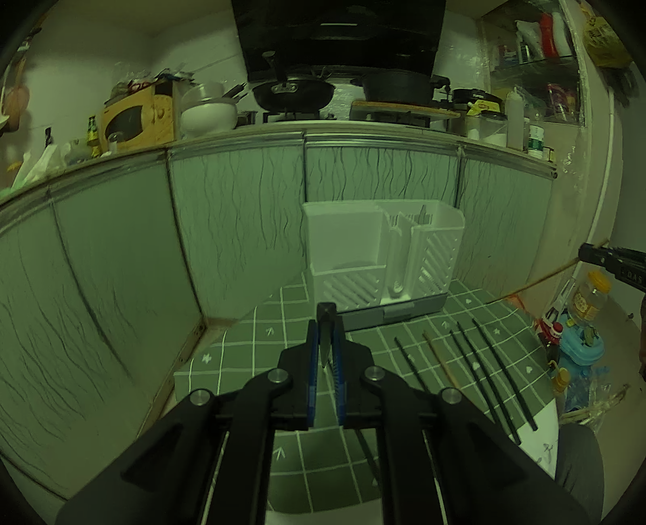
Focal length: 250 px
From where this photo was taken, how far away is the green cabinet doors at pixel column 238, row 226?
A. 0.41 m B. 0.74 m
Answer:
B
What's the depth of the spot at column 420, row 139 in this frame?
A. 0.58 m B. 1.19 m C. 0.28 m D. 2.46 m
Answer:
A
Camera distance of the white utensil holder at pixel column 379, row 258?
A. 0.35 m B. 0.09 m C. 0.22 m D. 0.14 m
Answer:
A
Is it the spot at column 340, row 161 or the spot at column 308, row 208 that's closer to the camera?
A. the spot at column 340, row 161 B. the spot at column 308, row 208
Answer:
B
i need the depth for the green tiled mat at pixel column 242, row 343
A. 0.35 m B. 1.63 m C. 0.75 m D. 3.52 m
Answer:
A
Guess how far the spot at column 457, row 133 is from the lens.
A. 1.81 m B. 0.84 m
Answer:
B
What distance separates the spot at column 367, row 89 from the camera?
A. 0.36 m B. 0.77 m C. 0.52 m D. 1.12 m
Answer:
B
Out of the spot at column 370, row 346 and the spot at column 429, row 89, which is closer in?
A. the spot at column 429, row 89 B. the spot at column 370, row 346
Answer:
B
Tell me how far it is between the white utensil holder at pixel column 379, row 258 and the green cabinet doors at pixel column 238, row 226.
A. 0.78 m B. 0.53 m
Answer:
B
